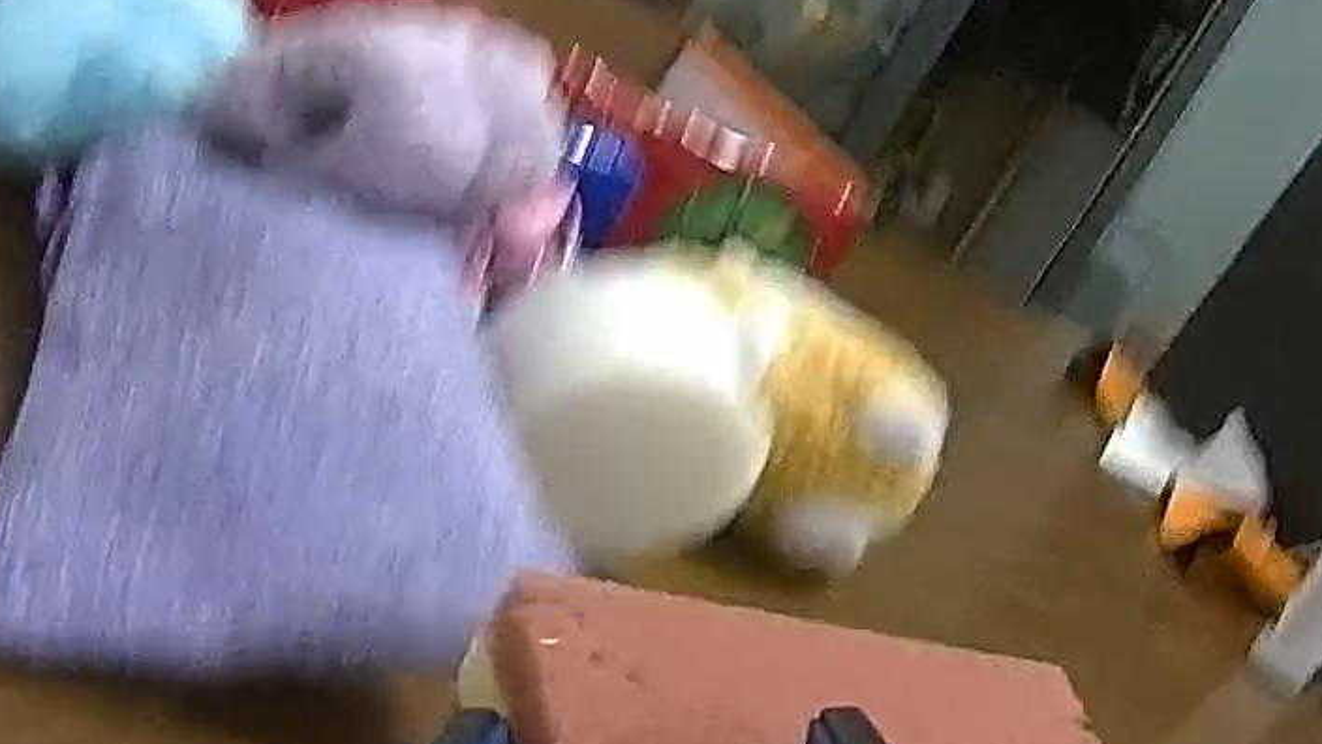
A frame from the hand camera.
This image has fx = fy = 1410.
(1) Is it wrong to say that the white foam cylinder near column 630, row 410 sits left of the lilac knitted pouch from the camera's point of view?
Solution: yes
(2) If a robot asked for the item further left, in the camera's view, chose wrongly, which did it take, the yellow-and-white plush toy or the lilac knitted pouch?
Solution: the yellow-and-white plush toy
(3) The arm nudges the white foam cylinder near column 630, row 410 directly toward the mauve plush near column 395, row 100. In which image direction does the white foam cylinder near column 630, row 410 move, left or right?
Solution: left
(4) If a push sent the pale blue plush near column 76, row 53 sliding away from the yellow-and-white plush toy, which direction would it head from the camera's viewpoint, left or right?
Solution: left
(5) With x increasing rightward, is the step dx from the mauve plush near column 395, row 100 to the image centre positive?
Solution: yes
